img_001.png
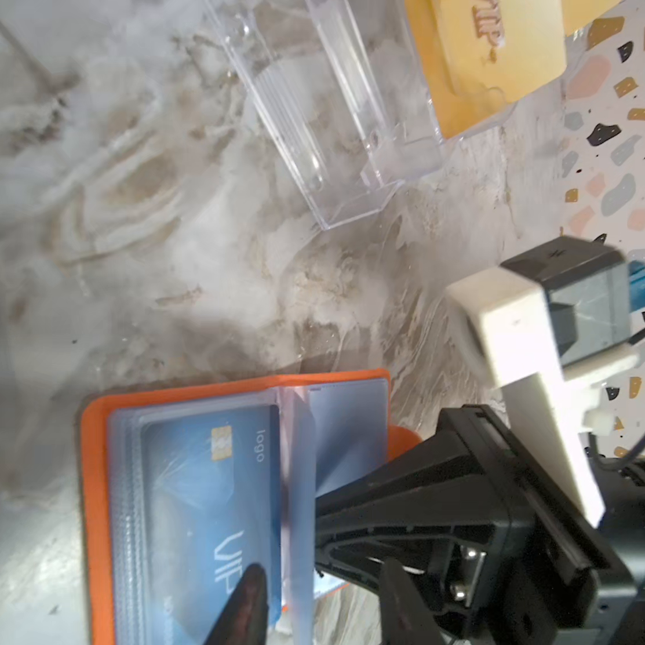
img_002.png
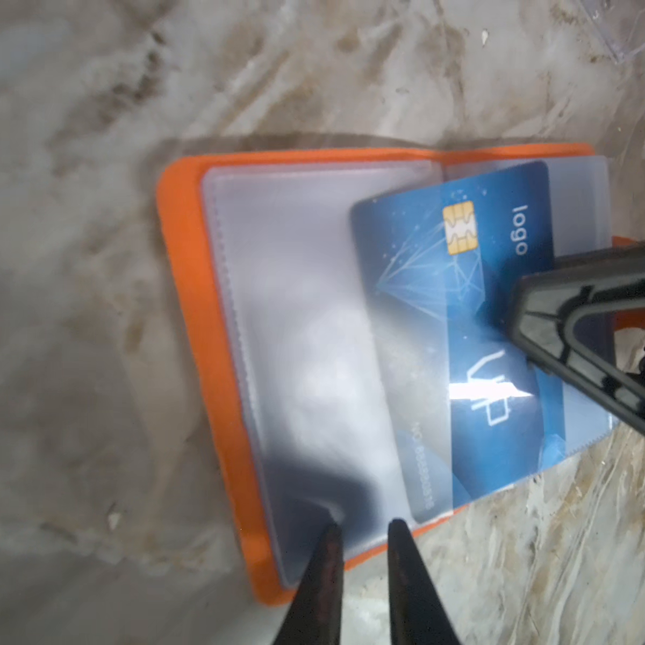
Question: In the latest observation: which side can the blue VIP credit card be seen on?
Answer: right

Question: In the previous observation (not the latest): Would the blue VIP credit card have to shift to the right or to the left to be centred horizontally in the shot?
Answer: right

